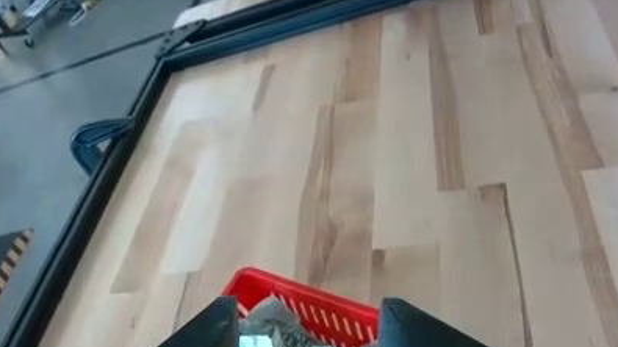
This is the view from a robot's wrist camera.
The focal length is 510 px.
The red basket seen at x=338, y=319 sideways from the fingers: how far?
28 millimeters right
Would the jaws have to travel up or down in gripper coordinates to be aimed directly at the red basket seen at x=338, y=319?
down
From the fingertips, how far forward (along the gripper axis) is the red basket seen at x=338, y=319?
135 millimeters
